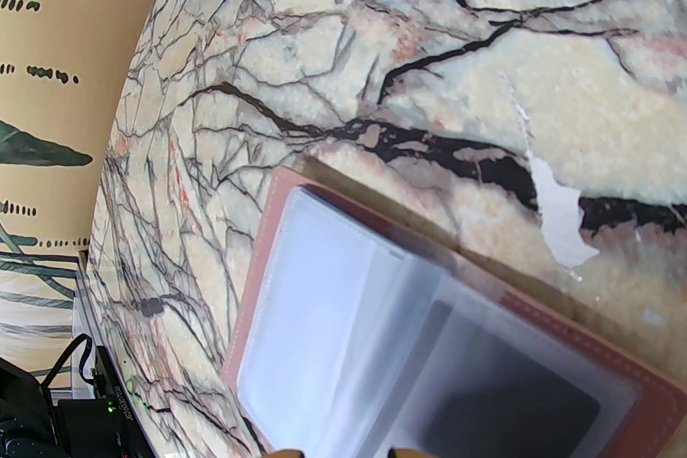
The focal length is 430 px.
how much sideways and how much vertical for the gripper to target the black credit card at (509, 409)
Right: 1.4 in / up: 0.2 in
Need depth of the black credit card at (509, 409) from the camera.
Roughly 3.5 in
Is the dusty-pink card holder at (641, 395) on the gripper's right or left side?
Right
